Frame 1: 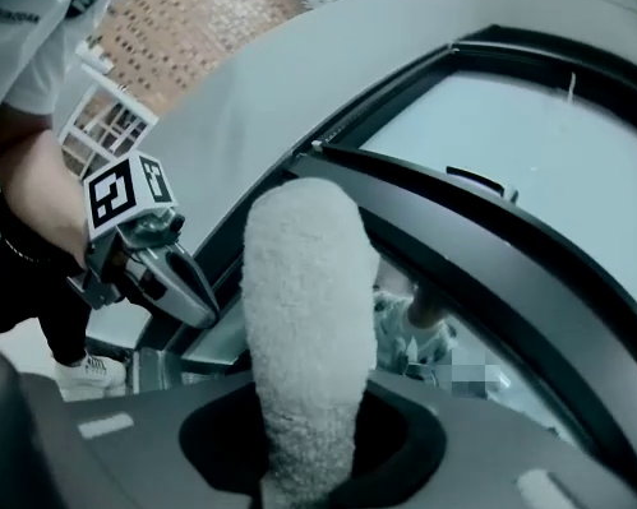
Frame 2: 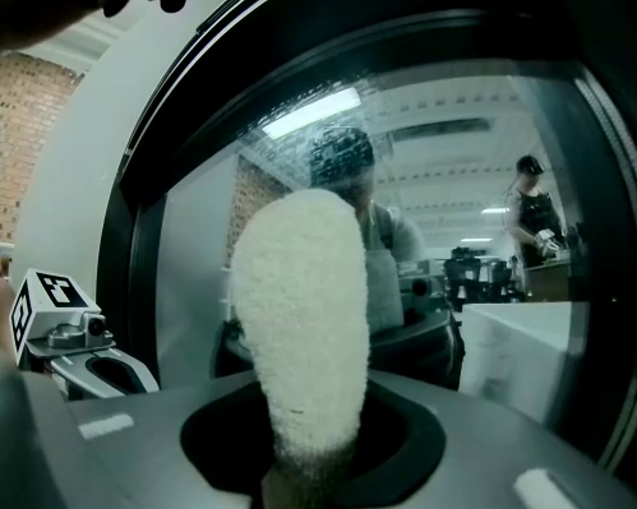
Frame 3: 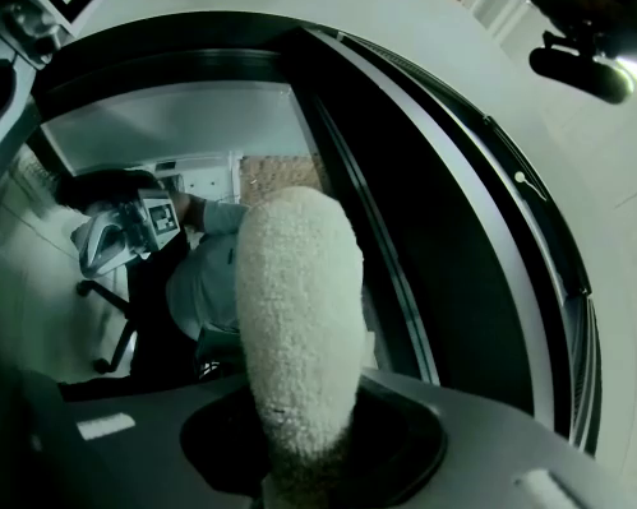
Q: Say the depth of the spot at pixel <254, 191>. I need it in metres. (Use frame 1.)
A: about 0.471 m
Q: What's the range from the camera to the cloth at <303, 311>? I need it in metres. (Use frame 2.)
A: about 0.063 m
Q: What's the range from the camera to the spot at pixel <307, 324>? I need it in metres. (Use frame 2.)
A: about 0.062 m
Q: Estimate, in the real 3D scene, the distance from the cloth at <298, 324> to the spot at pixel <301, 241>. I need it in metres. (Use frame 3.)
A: about 0.028 m
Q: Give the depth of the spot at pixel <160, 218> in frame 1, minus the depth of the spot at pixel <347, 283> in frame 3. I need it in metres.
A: 0.098 m
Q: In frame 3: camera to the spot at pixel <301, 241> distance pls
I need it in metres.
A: about 0.067 m
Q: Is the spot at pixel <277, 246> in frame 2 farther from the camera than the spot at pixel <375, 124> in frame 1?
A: nope
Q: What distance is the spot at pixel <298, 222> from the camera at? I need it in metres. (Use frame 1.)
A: about 0.076 m
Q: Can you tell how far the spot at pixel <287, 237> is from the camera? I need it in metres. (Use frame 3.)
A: about 0.066 m
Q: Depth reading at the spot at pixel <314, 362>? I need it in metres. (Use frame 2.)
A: about 0.061 m
